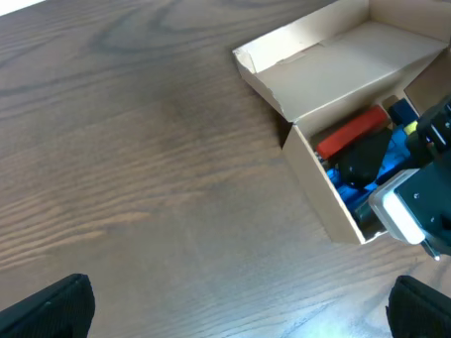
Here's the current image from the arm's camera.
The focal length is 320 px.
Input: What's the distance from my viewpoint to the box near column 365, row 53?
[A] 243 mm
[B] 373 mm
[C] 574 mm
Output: [B] 373 mm
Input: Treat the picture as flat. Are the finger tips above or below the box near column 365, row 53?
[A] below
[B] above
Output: [A] below
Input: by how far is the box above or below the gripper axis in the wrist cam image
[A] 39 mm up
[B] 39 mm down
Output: [A] 39 mm up
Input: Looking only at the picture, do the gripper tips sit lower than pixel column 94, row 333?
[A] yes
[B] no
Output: [B] no
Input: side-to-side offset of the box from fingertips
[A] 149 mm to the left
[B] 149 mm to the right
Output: [B] 149 mm to the right
